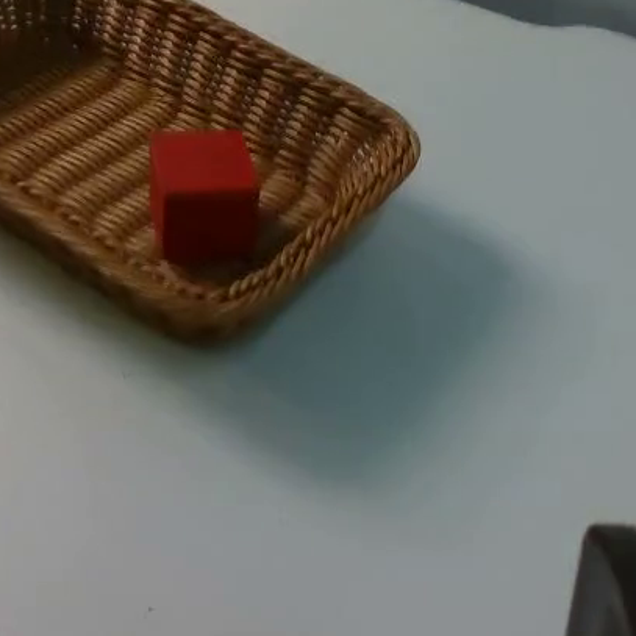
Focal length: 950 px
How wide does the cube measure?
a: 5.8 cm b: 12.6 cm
a
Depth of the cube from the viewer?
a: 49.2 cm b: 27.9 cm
a
